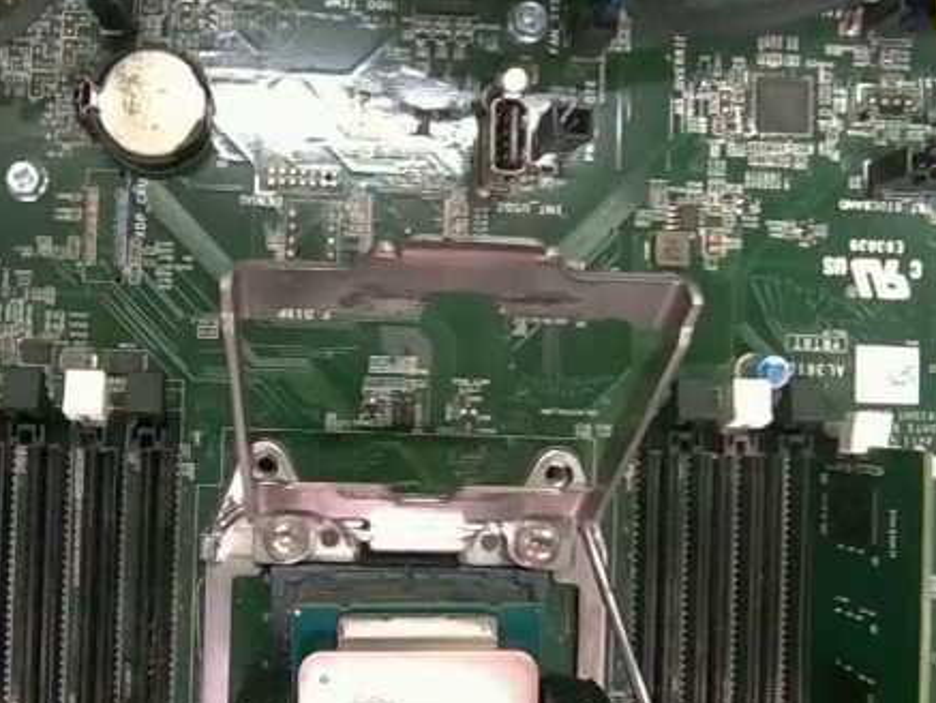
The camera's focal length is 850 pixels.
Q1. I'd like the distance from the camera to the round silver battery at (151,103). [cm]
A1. Around 16 centimeters.

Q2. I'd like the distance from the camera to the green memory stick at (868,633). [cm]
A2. Around 14 centimeters.

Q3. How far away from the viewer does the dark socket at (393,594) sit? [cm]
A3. Estimated at 16 centimeters.

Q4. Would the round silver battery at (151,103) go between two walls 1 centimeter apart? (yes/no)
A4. No.

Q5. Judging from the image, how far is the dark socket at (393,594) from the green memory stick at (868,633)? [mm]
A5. 82 millimeters or so.

